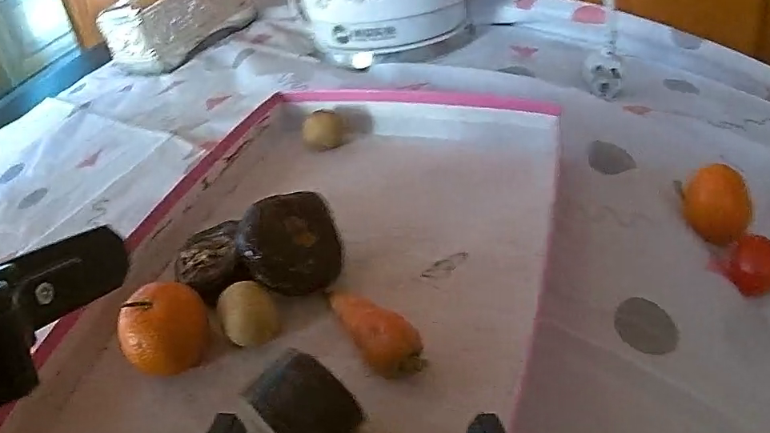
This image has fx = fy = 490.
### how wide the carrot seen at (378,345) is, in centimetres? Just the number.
2.1

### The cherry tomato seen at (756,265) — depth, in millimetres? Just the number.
168

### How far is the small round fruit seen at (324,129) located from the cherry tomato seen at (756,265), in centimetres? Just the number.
24.7

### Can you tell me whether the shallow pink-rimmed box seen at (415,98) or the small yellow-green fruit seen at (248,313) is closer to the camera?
small yellow-green fruit

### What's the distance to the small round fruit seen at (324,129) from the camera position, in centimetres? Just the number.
28.5

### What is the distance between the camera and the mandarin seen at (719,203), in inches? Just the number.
7.3

